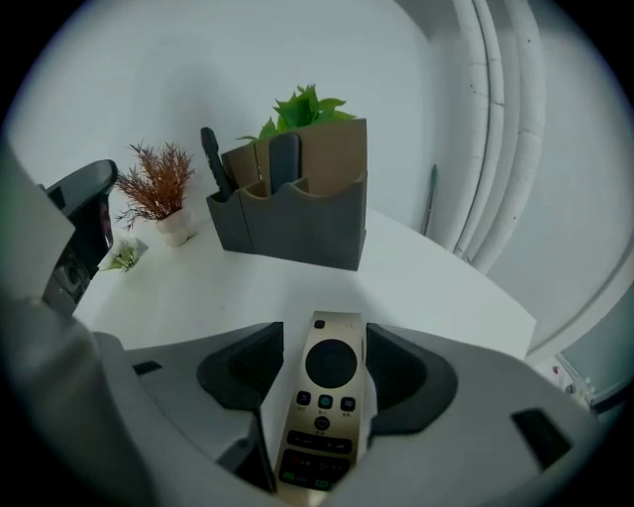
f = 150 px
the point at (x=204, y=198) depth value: 38.4 centimetres
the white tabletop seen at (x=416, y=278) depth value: 15.3 centimetres
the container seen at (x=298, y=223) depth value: 16.9 centimetres
